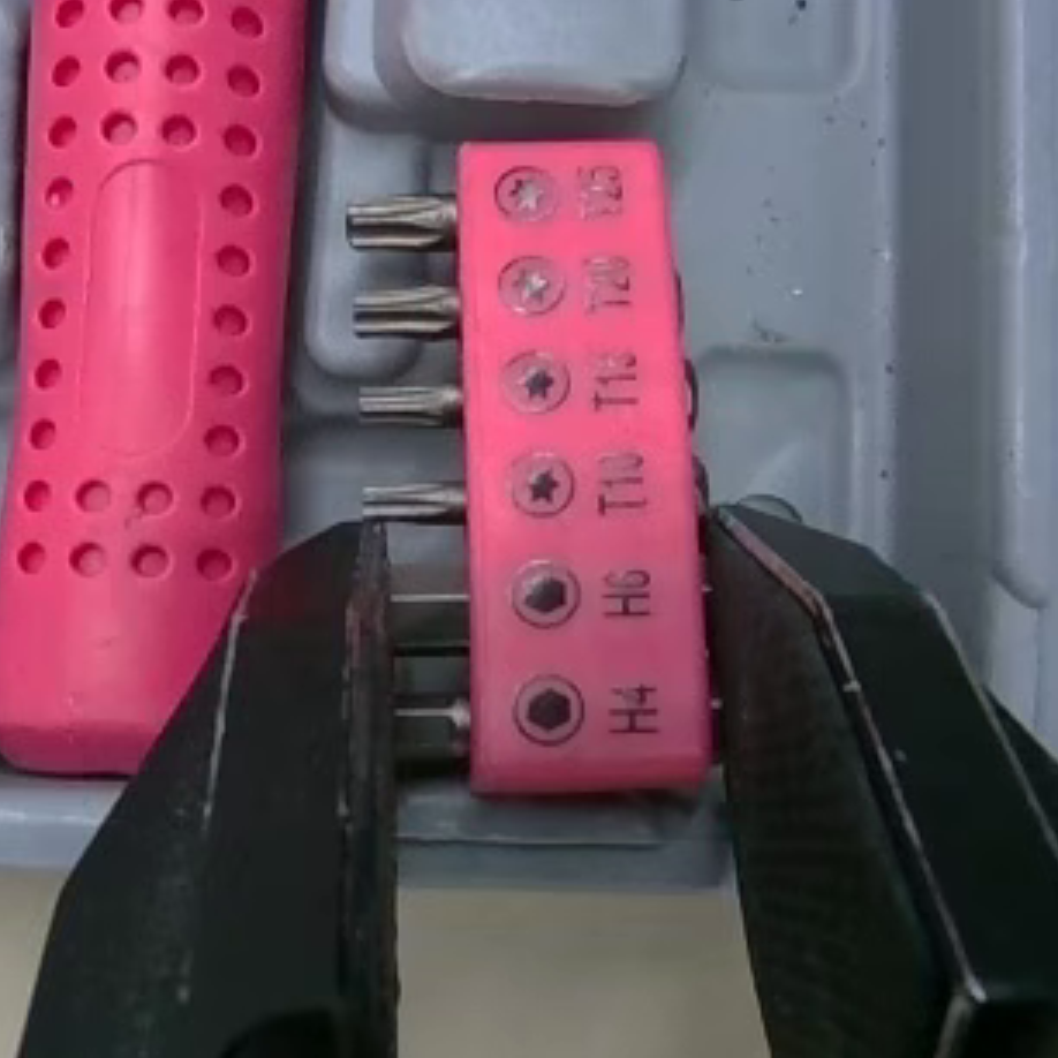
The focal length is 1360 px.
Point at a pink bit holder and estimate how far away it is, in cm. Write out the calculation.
Position in the image: (572, 357)
Endpoints: (575, 143), (590, 793)
Size in the image = sqrt((590 - 575)^2 + (793 - 143)^2) = 650 px
Real size ≈ 4.8 cm
Depth = focal length * real size / size in the image = 1360 * 4.8 / 650 = 10.0 cm
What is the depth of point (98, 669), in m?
0.093
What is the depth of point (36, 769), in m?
0.099
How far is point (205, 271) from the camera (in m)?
0.101
